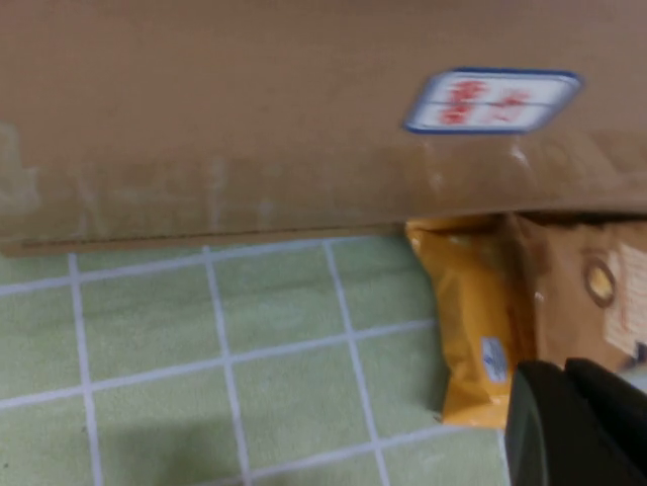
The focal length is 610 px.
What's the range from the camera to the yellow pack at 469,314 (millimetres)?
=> Approx. 237 mm.
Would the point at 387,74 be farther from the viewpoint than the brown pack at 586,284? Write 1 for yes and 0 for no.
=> 0
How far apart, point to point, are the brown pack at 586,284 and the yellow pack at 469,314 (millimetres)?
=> Approx. 46 mm.
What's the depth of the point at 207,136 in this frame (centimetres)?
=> Approx. 16.1 cm.
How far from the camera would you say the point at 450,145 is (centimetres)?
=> Approx. 17.7 cm.
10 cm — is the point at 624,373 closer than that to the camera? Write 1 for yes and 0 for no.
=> 0
